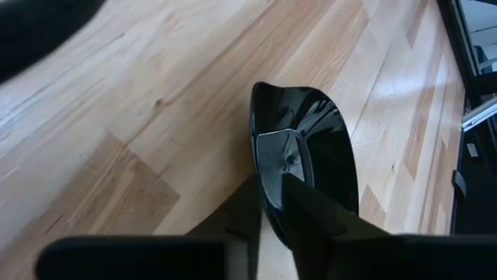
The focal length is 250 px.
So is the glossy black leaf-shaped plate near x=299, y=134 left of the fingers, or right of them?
right

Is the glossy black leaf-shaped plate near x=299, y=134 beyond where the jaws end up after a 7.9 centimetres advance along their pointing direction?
no

